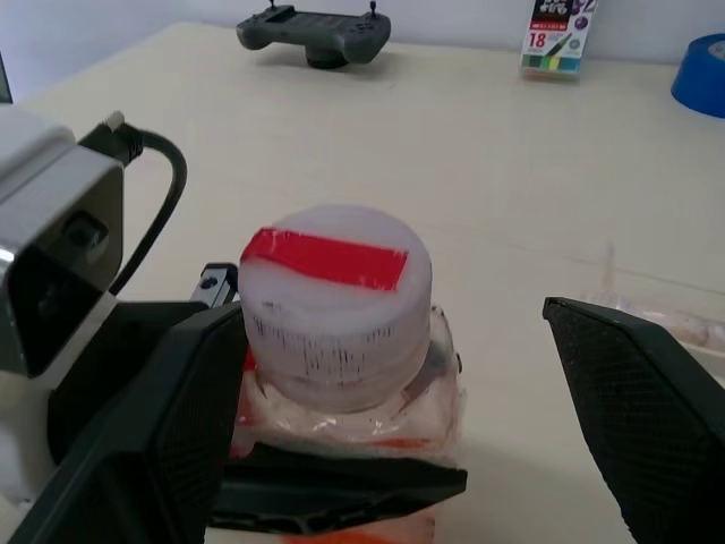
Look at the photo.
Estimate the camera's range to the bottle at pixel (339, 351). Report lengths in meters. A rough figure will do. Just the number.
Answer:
0.08
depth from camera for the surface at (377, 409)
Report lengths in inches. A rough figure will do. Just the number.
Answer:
4
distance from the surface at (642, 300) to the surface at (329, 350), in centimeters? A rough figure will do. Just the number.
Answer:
28
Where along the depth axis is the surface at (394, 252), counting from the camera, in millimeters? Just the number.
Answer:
89
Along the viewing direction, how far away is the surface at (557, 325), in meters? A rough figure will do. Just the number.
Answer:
0.10
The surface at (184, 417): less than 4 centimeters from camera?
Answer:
No
